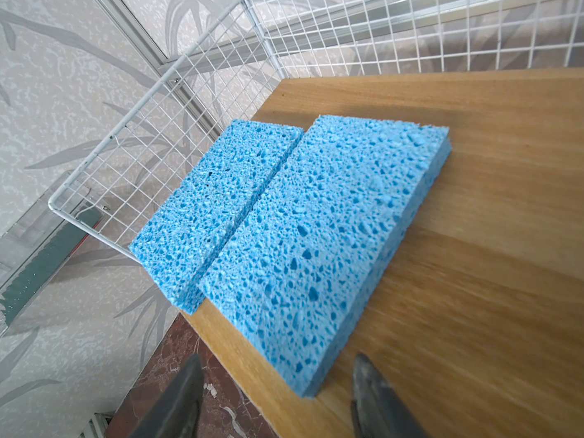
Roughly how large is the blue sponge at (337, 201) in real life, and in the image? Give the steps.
Real size ~ 11.8 cm
Edges: (253, 344), (386, 120)
Size in the image = sqrt((386 - 253)**2 + (344 - 120)**2) = 261 px
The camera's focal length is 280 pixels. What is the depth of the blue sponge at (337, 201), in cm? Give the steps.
Distance from the camera = focal length * real size / size in the image = 280 * 11.8 / 261 = 12.7 cm
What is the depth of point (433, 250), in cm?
11.2
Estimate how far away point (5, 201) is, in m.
0.52
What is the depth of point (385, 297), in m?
0.11
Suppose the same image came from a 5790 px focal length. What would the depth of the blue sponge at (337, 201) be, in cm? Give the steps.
Distance from the camera = focal length * real size / size in the image = 5790 * 11.8 / 261 = 261.8 cm
